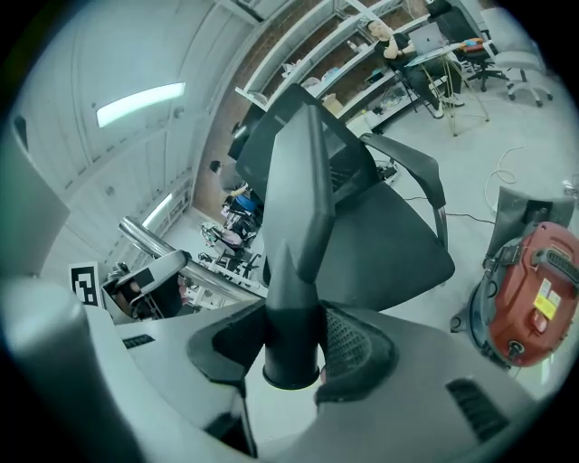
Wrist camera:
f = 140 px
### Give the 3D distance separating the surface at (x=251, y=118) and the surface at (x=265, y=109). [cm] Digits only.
49.9

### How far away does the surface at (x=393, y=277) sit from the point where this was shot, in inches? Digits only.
12.3

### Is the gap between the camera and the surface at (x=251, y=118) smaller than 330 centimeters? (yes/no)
Yes

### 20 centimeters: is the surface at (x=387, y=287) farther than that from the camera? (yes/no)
Yes

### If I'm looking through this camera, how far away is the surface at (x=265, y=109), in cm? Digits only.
160.3

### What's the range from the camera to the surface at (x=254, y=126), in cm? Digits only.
202.8

